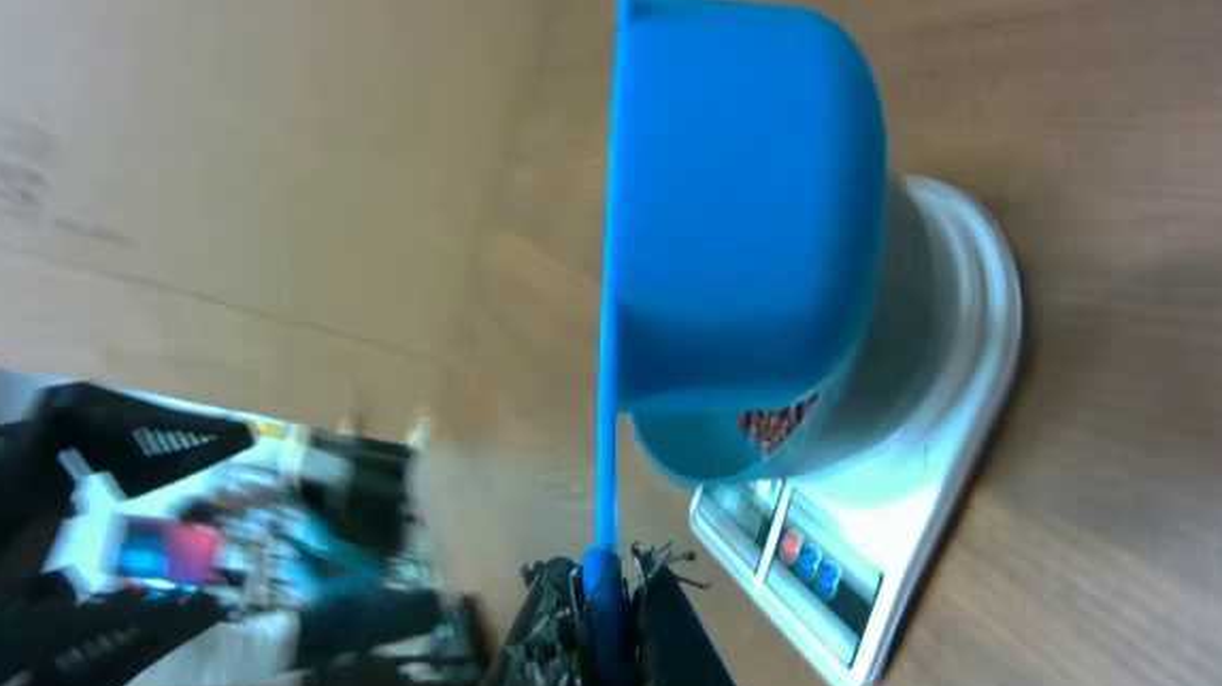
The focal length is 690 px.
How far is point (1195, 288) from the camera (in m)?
0.237
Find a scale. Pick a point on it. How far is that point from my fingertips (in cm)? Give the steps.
Where the fingertips would meet: at (627, 597), depth ≈ 9.5 cm
Scale: at (820, 535), depth ≈ 32.8 cm
Forward = object depth - fingertip depth = 32.8 - 9.5 = 23.3 cm
Right of the fingertips ≈ 9.2 cm
Down from the fingertips ≈ 5.6 cm
Total distance = √(forward² + right² + down²) = √(23.3² + 9.2² + 5.6²) = 25.7 cm
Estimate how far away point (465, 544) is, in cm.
81.0
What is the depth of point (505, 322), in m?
0.879
